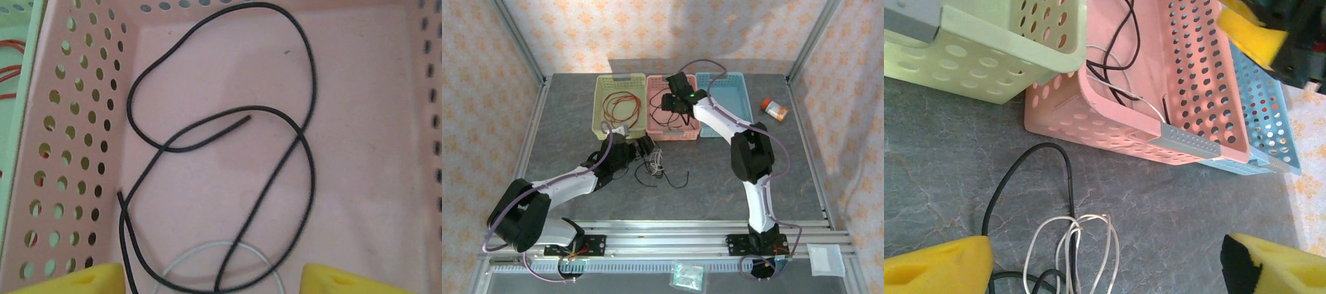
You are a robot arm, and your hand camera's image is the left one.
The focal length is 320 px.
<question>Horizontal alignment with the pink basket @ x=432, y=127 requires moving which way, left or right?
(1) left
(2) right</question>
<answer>(2)</answer>
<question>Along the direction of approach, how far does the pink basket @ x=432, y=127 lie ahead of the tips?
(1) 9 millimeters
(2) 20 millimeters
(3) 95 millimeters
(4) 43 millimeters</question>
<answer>(3)</answer>
